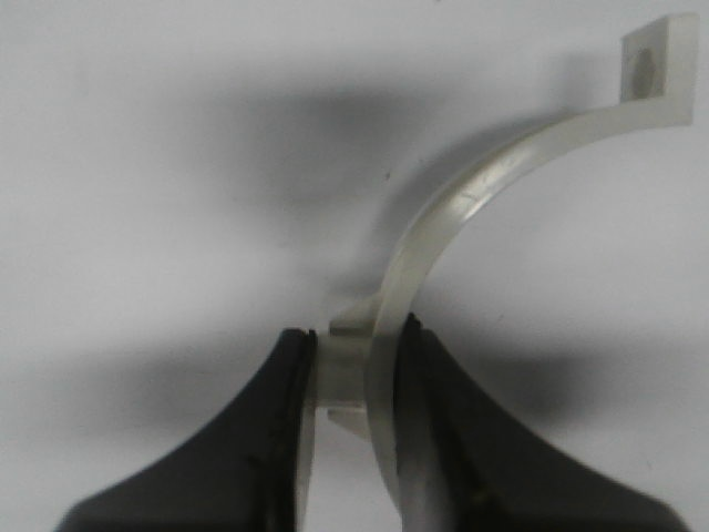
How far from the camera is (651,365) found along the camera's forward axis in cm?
16.5

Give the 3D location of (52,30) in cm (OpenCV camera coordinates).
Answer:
(-7.4, -5.2, 13.4)

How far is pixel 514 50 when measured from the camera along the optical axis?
0.480 feet

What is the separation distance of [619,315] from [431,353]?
8.0 centimetres

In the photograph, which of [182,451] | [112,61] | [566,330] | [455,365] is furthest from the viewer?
[566,330]

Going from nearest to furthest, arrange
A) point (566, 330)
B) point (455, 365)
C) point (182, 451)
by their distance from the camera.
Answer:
1. point (182, 451)
2. point (455, 365)
3. point (566, 330)

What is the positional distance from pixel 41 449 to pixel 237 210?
83 mm

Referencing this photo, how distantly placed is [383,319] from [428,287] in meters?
0.035

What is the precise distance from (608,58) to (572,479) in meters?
0.121

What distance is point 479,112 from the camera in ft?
0.485

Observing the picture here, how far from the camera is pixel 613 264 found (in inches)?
6.28

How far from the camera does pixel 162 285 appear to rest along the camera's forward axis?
14.5 centimetres

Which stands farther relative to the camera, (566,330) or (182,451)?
(566,330)

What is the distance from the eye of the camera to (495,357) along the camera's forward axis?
15.9 cm

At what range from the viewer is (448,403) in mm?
88

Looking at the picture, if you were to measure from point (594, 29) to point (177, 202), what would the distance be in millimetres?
120

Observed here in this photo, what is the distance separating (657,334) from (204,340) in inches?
5.21

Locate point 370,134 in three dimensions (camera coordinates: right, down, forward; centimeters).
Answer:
(0.4, -2.9, 14.6)

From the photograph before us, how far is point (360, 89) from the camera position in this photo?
0.474 ft

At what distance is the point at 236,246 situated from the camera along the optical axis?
0.479ft

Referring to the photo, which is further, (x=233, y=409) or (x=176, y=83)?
(x=176, y=83)

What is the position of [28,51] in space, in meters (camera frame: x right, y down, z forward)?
(-0.080, -0.047, 0.134)
